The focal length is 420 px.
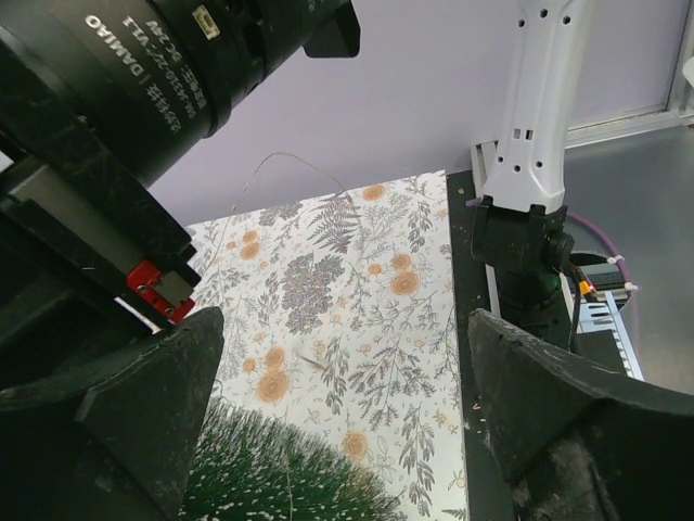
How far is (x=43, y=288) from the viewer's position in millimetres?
94

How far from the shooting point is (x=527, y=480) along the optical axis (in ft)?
0.322

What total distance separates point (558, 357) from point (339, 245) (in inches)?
22.82

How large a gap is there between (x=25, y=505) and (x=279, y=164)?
761mm

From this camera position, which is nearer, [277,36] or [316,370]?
[277,36]

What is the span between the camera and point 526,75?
1.130ft

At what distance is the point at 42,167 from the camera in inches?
3.28

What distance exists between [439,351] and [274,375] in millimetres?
216

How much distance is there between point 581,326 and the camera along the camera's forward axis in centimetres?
45.2

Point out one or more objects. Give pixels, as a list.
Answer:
- tree [285, 479]

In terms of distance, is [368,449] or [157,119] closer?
[157,119]

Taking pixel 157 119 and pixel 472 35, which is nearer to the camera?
pixel 157 119

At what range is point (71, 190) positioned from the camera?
0.287 feet

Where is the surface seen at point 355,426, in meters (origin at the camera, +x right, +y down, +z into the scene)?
(0.007, 0.180, 0.470)

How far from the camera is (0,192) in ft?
0.265

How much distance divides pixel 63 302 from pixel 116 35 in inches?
2.41

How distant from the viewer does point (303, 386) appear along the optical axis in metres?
0.527

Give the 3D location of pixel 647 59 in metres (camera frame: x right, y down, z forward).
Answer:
(0.417, -0.286, 0.583)
